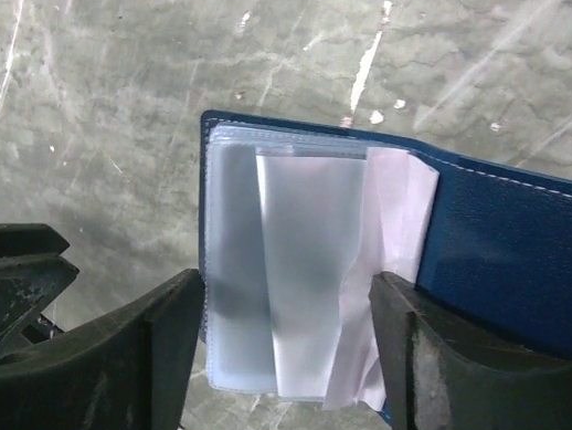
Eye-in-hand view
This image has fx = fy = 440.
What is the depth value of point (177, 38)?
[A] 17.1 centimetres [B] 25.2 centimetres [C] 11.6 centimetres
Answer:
A
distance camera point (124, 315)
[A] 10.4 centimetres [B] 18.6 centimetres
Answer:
A
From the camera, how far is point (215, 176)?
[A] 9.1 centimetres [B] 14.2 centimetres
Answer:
B
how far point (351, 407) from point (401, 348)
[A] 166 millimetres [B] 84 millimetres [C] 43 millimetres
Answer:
B
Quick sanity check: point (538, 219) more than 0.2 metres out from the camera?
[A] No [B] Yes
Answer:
A
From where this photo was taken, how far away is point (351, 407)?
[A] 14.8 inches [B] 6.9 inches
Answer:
B
